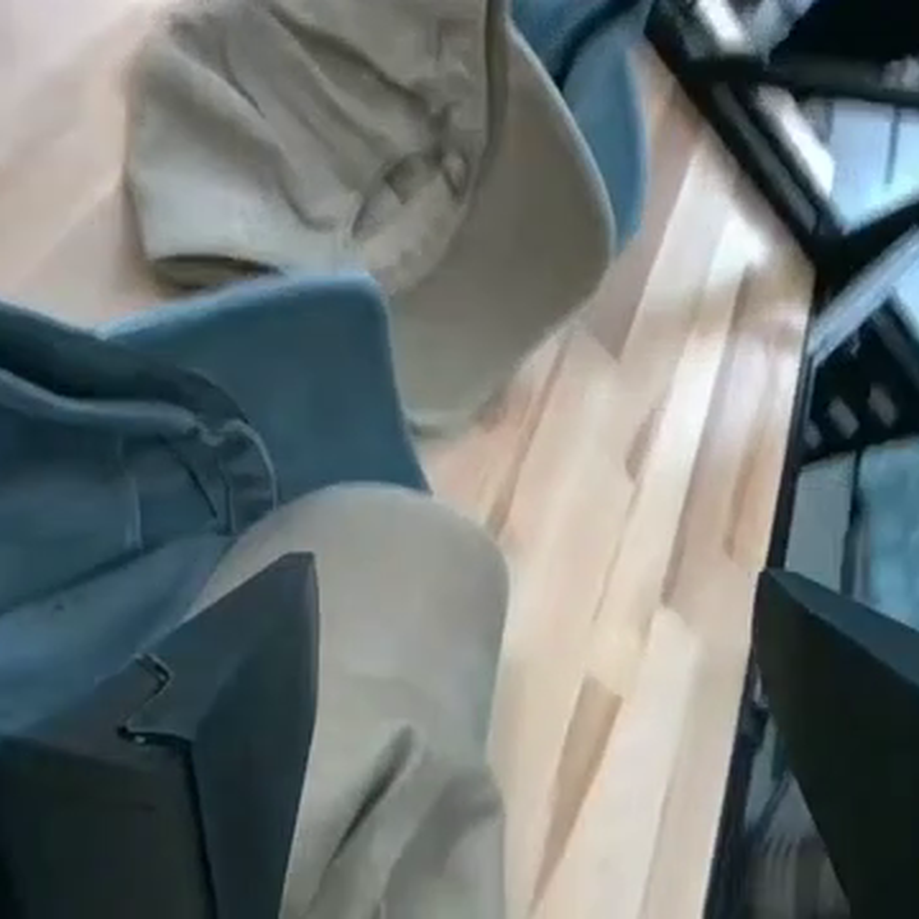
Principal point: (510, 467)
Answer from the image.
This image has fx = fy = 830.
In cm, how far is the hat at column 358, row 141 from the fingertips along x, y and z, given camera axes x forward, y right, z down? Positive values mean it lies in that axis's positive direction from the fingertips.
(29.5, -8.3, -17.9)

